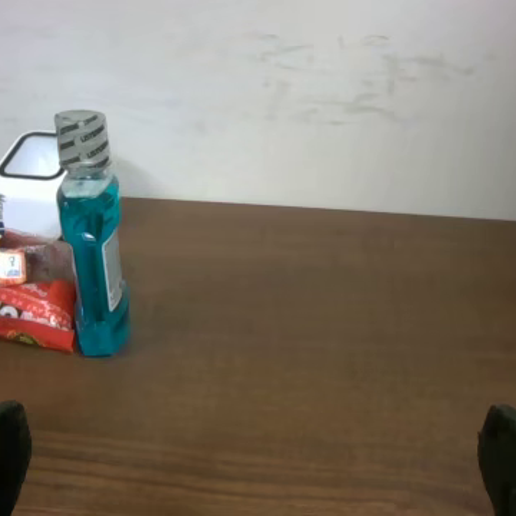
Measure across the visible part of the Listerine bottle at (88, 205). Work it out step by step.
Real size ≈ 17.6 cm
Opposite edges: (80, 111), (103, 354)
Apparent size = √((103 - 80)² + (354 - 111)²) = 244 px
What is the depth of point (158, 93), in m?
0.57
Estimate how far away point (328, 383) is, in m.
0.35
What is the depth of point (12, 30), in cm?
54.0
